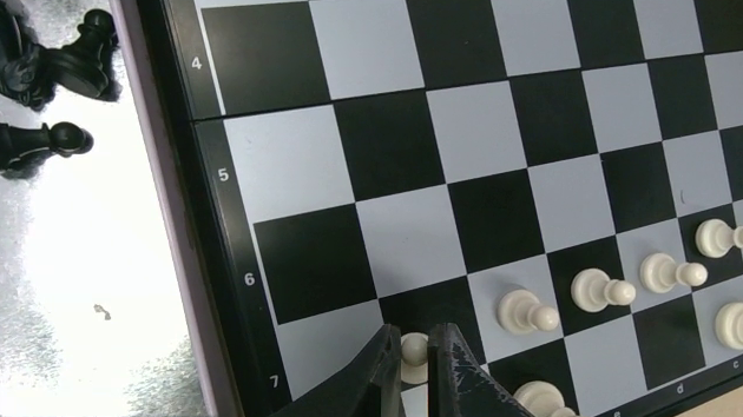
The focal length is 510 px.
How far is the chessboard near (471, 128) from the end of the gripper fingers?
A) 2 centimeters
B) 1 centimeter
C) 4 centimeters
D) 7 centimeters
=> D) 7 centimeters
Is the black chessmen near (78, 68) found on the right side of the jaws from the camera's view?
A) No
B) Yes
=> A) No
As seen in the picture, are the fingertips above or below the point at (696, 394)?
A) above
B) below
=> A) above
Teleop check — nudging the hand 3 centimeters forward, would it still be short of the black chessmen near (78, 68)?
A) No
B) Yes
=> B) Yes
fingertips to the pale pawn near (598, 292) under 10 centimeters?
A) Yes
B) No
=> A) Yes
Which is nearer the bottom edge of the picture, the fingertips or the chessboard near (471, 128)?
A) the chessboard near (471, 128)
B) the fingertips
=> B) the fingertips
